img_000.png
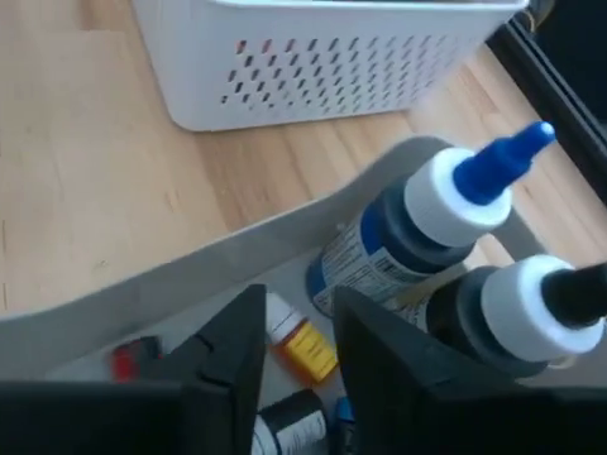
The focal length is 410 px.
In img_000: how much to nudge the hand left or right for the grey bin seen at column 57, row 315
7.0 cm to the left
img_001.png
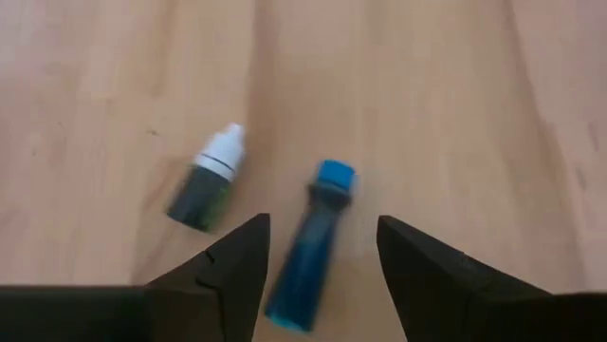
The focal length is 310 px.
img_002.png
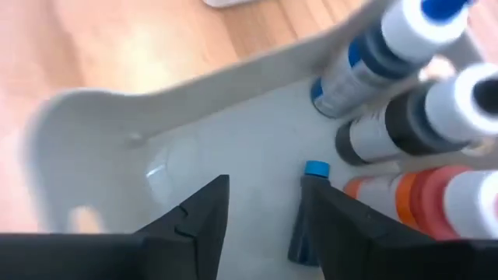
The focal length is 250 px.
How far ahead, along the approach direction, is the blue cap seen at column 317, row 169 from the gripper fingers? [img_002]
5.3 cm
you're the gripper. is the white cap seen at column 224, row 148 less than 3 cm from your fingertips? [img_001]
nope
